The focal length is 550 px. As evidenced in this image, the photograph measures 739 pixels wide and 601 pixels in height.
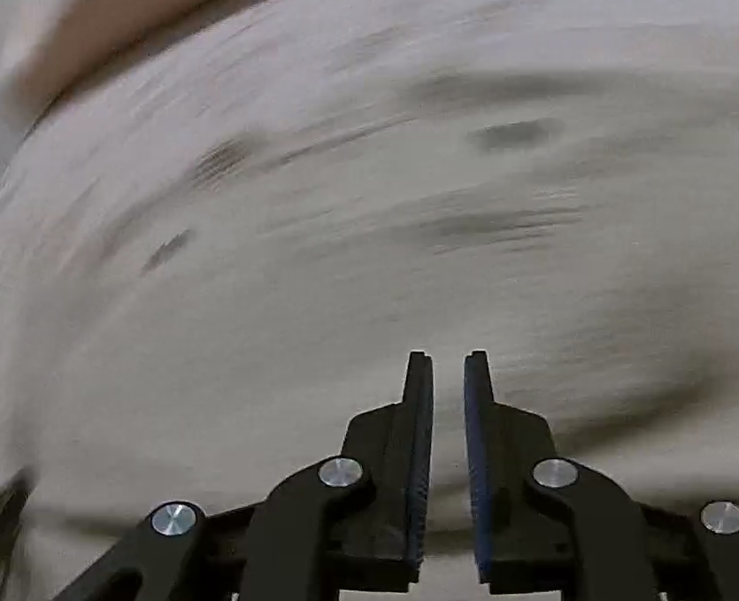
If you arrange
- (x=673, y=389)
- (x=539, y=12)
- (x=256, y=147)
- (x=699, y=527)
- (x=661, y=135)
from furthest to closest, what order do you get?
(x=256, y=147), (x=539, y=12), (x=661, y=135), (x=673, y=389), (x=699, y=527)

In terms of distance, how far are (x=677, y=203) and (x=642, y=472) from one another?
4.34 inches

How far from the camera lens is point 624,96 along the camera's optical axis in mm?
231

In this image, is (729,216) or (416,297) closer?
(729,216)

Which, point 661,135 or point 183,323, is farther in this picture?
point 183,323

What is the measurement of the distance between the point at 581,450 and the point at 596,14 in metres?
0.246

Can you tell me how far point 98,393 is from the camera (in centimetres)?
30.4

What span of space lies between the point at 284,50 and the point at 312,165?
158 millimetres

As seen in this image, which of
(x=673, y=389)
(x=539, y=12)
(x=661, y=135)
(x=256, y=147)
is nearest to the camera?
(x=673, y=389)

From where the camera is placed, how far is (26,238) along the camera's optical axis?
464mm

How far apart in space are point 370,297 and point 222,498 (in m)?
0.114

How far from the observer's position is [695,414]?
6.19 inches

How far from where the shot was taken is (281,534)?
7.1cm

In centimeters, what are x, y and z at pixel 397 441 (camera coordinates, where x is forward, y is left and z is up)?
(9.5, -0.5, -2.5)

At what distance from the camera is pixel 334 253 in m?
0.267

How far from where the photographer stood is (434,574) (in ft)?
0.570

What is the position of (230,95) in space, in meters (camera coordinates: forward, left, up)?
(0.403, 0.114, 0.159)

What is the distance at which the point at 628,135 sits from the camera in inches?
8.68

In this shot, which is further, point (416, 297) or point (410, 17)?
point (410, 17)

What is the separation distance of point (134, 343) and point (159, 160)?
167 millimetres

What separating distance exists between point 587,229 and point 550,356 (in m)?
0.057

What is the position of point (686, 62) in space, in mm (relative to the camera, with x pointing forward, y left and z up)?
(223, -159, 118)

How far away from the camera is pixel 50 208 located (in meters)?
0.469
